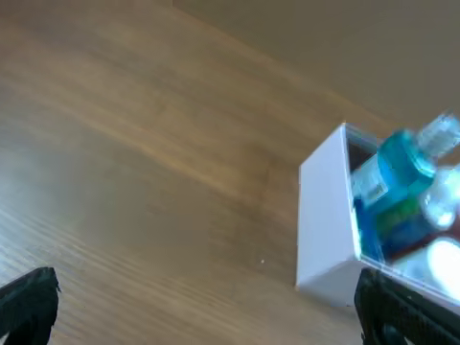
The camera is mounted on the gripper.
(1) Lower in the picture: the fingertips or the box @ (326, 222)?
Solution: The fingertips.
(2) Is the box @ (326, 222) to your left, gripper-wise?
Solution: No.
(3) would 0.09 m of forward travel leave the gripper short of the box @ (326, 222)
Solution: Yes.
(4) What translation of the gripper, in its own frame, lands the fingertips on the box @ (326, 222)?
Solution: Right by 0.126 m; down by 0.122 m; forward by 0.204 m.
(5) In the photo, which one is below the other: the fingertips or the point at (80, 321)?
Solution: The point at (80, 321).
